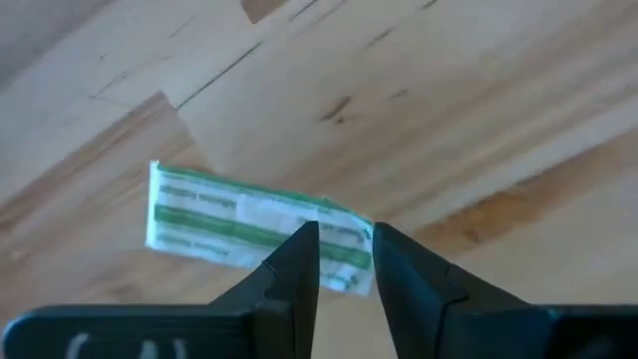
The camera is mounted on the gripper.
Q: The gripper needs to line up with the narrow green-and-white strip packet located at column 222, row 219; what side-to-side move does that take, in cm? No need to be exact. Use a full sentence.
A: The side-to-side move that centers the gripper on the narrow green-and-white strip packet located at column 222, row 219 is 5 centimetres to the left.
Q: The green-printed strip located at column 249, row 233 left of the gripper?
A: yep
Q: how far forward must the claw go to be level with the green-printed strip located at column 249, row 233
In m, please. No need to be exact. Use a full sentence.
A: To be level with the green-printed strip located at column 249, row 233, the gripper must still advance 0.01 metres.
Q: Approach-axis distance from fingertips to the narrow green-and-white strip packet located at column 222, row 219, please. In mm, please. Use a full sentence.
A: Depth-wise, along the approach, the narrow green-and-white strip packet located at column 222, row 219 lies in front of the fingers by 11 millimetres.
